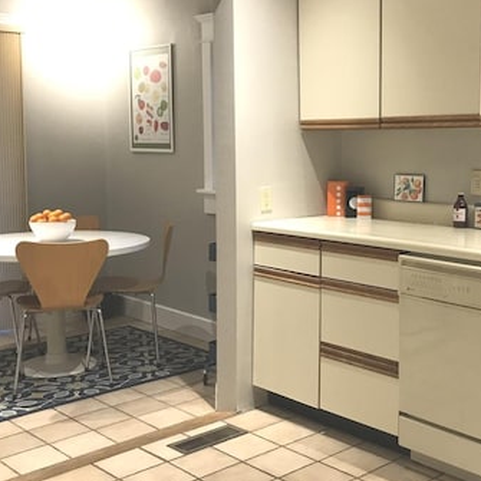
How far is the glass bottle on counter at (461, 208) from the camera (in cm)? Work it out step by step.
Endpoints: (460, 192), (460, 227)
Actual size ≈ 15.7 cm
Apparent size = 227 - 192 = 35 px
Focal length ≈ 750 px
Distance from the camera = focal length * actual size / apparent size = 750 * 15.7 / 35 = 336.4 cm
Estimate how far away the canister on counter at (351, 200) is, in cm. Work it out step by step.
Endpoints: (356, 185), (349, 217)
Actual size ≈ 16.6 cm
Apparent size = sqrt((356 - 349)^2 + (217 - 185)^2) = 33 px
Distance from the camera = focal length * actual size / apparent size = 750 * 16.6 / 33 = 377.3 cm
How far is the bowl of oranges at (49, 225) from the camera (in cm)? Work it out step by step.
Endpoints: (28, 224), (76, 224)
Actual size ≈ 25.6 cm
Apparent size = 76 - 28 = 48 px
Distance from the camera = focal length * actual size / apparent size = 750 * 25.6 / 48 = 400.0 cm
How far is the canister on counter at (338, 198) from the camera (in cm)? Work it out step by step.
Endpoints: (337, 180), (334, 216)
Actual size ≈ 18.7 cm
Apparent size = sqrt((337 - 334)^2 + (216 - 180)^2) = 36 px
Distance from the camera = focal length * actual size / apparent size = 750 * 18.7 / 36 = 389.6 cm
